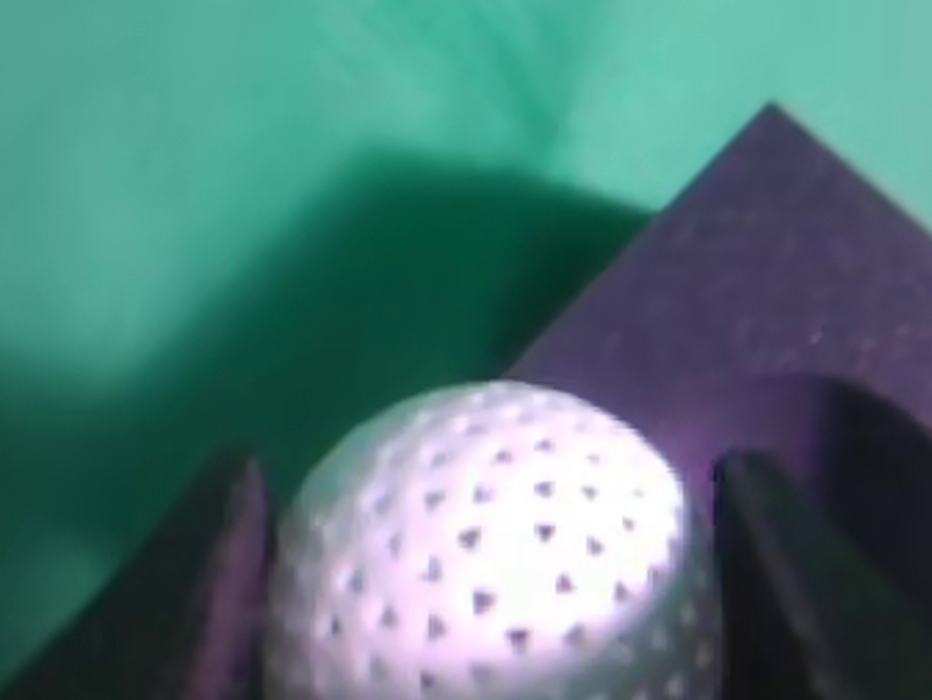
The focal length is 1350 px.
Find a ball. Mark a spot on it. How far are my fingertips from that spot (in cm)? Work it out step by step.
Where the fingertips would meet: pixel (482, 451), depth ≈ 12.1 cm
Ball: pixel (490, 626), depth ≈ 9.6 cm
Ahead = object depth − fingertip depth = 9.6 − 12.1 = -2.5 cm
Right of the fingertips ≈ 0.1 cm
Down from the fingertips ≈ 0.7 cm
Straight-line distance = √(ahead² + right² + down²) = √((-2.5)² + 0.1² + 0.7²) = 2.6 cm
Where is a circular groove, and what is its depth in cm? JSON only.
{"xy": [891, 507], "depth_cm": 17.9}
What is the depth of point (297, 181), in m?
0.285
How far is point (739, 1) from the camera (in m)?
0.284
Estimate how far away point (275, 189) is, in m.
0.285
